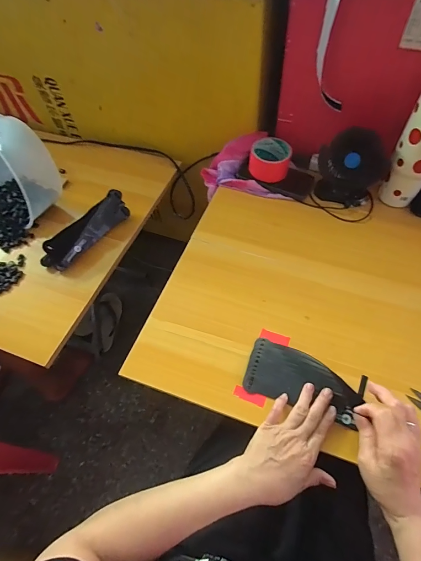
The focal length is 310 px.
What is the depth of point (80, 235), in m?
0.644
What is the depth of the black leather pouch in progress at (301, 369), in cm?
47.1
